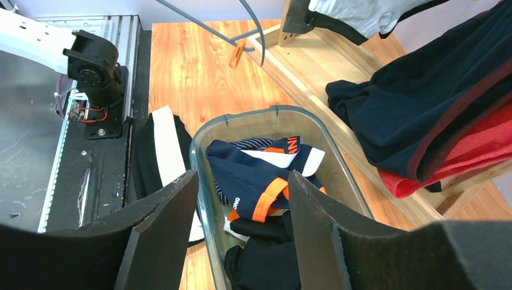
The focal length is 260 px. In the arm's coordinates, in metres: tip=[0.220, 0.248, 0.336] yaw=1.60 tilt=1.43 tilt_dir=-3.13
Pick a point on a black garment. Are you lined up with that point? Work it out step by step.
Black garment: at (409, 111)
Going straight down, the gripper lands at: (231, 254)
Offset right in the picture ≈ 0.307 m
Offset up in the picture ≈ 0.231 m
Picture right, in the arm's axes = (cos(yaw), sin(yaw)) = (cos(1.60), sin(1.60)) = (-0.029, 1.000)
Picture up, in the arm's axes = (-sin(yaw), cos(yaw)) = (-1.000, -0.029)
Move = offset right × picture right + offset up × picture up = 0.307 × (-0.029, 1.000) + 0.231 × (-1.000, -0.029) = (-0.240, 0.300) m
New position = tip + move = (0.220, 0.248) + (-0.240, 0.300) = (-0.020, 0.548) m
Distance to move = √((-0.240)² + 0.300²) = 0.384 m
Lined up (within 0.02 m)? 0.384 ≥ 0.02, so no
